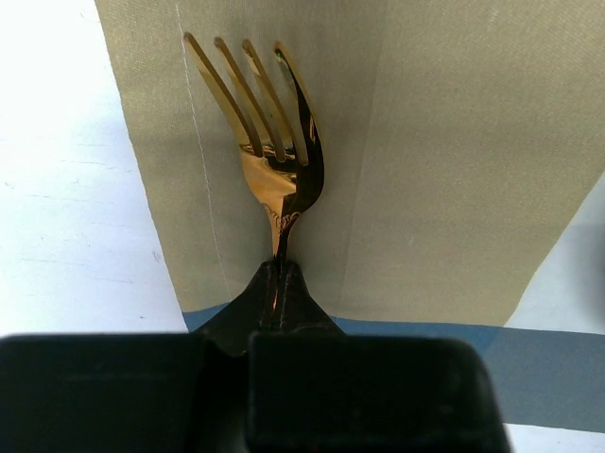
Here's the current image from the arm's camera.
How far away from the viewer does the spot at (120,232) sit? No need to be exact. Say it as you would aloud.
Fifteen centimetres
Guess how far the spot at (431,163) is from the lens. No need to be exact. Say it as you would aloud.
Twelve centimetres
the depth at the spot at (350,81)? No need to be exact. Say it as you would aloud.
Ten centimetres
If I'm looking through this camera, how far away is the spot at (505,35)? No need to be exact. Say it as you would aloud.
Nine centimetres
